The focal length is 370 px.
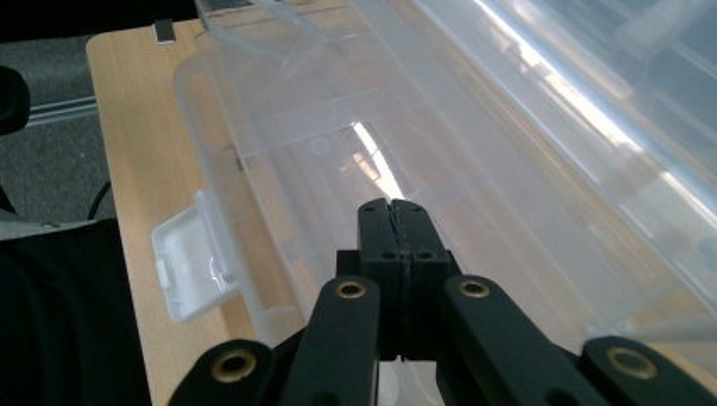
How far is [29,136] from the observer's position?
3.622 feet

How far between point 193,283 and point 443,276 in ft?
0.634

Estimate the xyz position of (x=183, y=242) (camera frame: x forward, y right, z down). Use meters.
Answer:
(0.239, -0.114, 0.026)

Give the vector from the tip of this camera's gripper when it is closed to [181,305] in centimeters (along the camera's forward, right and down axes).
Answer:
(10.8, -11.5, 5.5)

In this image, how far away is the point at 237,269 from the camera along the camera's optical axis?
0.202m

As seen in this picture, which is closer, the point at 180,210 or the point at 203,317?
the point at 203,317

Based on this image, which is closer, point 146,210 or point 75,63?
point 146,210

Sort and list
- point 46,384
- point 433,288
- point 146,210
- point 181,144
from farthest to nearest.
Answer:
point 181,144, point 146,210, point 46,384, point 433,288

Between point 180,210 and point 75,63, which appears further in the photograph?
point 75,63

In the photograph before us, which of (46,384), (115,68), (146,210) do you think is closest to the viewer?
(46,384)

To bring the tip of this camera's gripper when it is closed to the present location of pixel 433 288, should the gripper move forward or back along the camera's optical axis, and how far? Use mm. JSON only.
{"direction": "back", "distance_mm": 34}

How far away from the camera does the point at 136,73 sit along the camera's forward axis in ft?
1.380

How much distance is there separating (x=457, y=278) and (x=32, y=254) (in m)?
0.370

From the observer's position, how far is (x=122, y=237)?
12.24 inches

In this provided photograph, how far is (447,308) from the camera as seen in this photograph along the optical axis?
0.224ft

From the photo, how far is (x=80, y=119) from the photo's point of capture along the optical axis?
1.160 m

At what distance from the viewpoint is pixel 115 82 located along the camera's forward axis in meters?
0.409

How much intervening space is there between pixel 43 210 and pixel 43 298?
949mm

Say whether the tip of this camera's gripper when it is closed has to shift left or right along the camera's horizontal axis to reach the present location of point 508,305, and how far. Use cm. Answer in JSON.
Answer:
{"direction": "right", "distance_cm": 1.8}

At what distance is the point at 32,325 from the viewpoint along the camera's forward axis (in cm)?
25.1

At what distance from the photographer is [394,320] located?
0.080 metres

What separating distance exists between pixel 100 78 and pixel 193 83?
0.197 m

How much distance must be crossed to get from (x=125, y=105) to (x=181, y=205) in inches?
5.94

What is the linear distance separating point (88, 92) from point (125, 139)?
104.8cm

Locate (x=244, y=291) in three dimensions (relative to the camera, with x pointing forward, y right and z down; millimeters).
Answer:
(194, -60, 47)

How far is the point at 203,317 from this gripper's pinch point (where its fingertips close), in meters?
0.229

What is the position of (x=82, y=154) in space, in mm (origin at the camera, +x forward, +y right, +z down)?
(1094, -827, -144)
